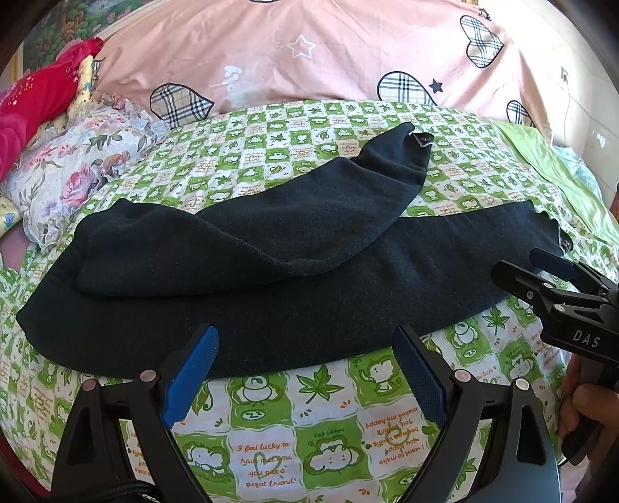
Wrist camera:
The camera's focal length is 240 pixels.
Question: Is the pants at (x=271, y=279) farther from the camera than the bed at (x=310, y=433), or is it the other way around?
Answer: The pants.

Question: At what distance from the camera does the spot at pixel (x=391, y=116) appear? (in cm) Roughly is fine.
Answer: 42 centimeters.

Question: The spot at pixel (x=437, y=160) is how far from the camera? (in cm) Roughly is fine.
Answer: 34 centimeters.

Question: What is the range offset of the spot at pixel (x=426, y=99) behind the spot at pixel (x=139, y=311)? (in cm) Roughly is fine.
Answer: 29 centimeters.

Question: Which of these two is further from the camera: the spot at pixel (x=413, y=263), the spot at pixel (x=373, y=61)?
Answer: The spot at pixel (x=373, y=61).

Question: In the actual world, the pants at (x=271, y=279) is how far from the bed at (x=310, y=433)? (in cm) Roughly is fine.
Answer: 11 centimeters.

Question: Could you estimate how far the spot at pixel (x=213, y=390) is from the camera? (in cm) Roughly is fine.
Answer: 13 centimeters.

